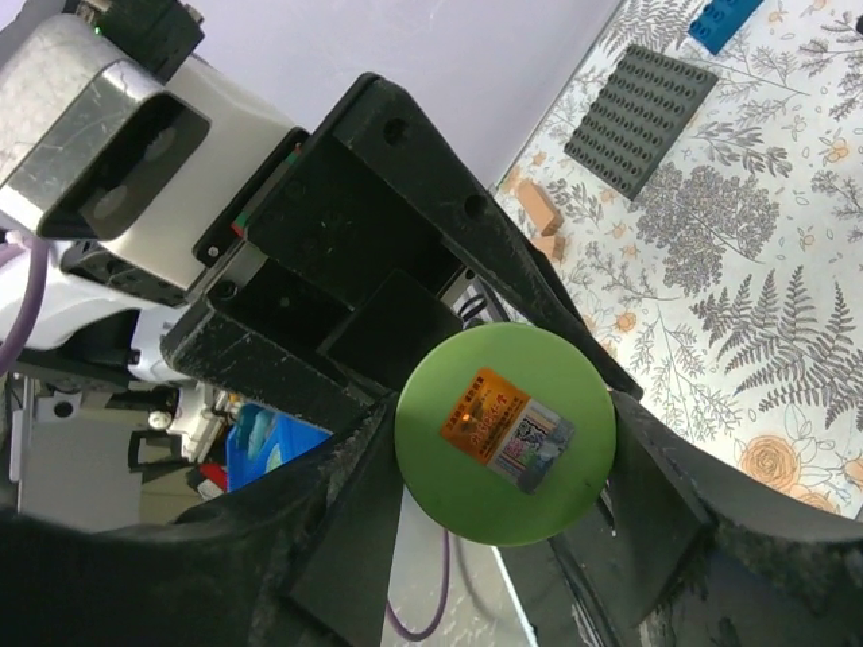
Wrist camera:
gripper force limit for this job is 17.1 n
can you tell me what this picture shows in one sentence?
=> a round green object with an orange sticker is held by black robot grippers, with another robot arm close by and a floral-patterned surface with some toy building bricks on the right.
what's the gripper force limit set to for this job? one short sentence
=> the gripper force limit is 17.1 n.
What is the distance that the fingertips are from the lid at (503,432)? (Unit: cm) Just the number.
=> 2.4
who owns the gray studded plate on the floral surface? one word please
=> unknown
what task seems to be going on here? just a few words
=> robot grippers handling a round green object
